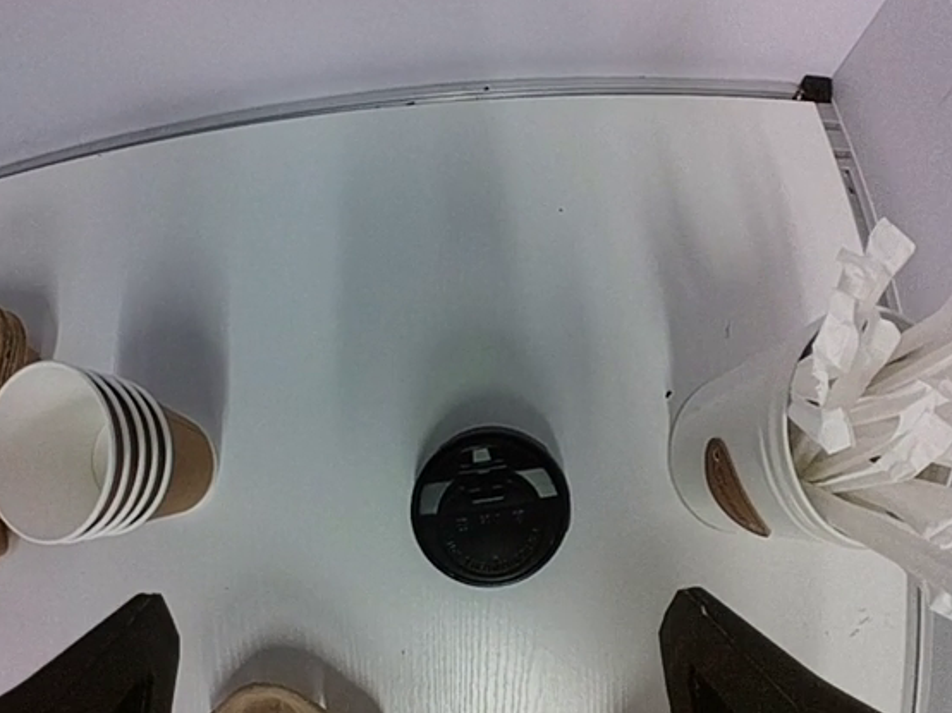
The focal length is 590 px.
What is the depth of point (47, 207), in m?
0.452
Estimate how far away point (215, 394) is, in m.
0.388
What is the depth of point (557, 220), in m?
0.397
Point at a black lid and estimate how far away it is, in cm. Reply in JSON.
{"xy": [490, 495], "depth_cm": 31.3}
